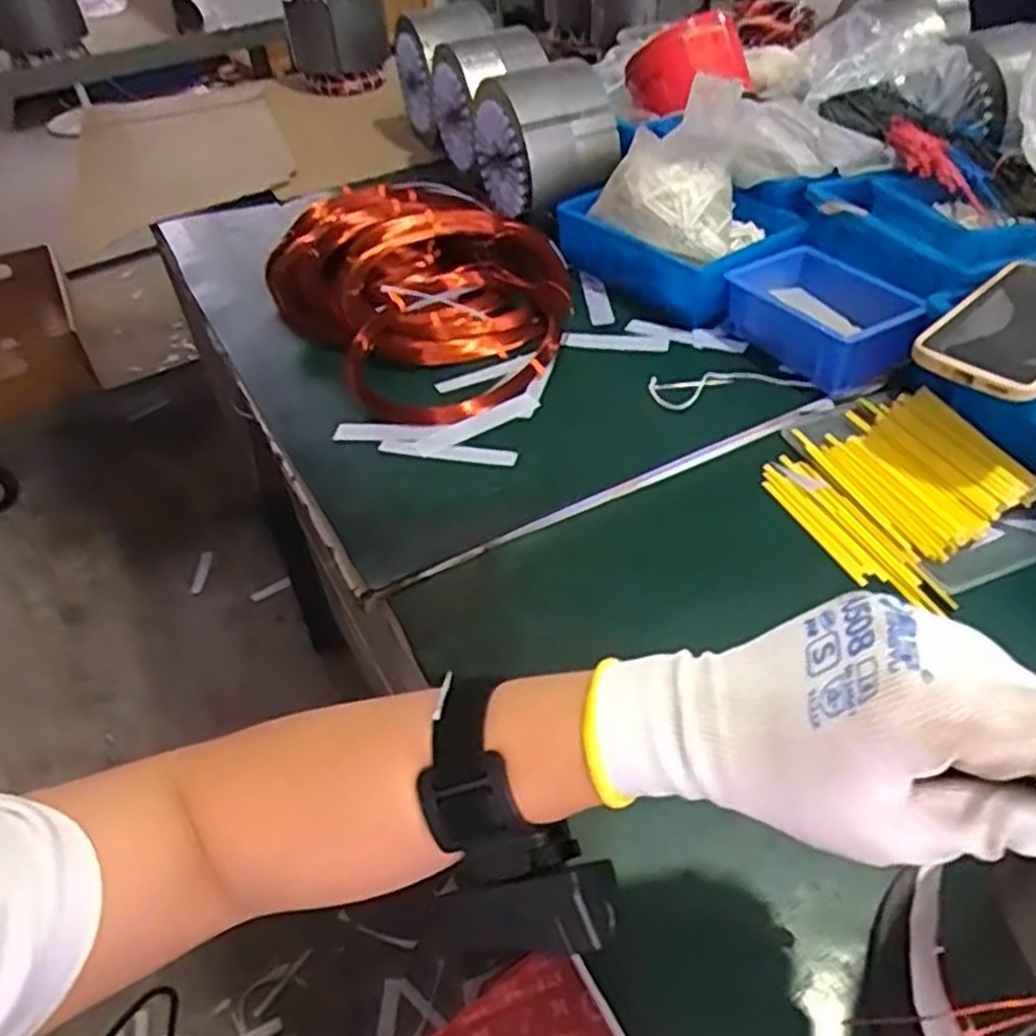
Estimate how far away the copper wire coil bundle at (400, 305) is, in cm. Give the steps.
Edges: (273, 301), (573, 301)
Real size ~ 28.1 cm
Apparent size = 573 - 273 = 300 px
Focal length ~ 800 px
Distance from the camera = focal length * real size / apparent size = 800 * 28.1 / 300 = 74.9 cm
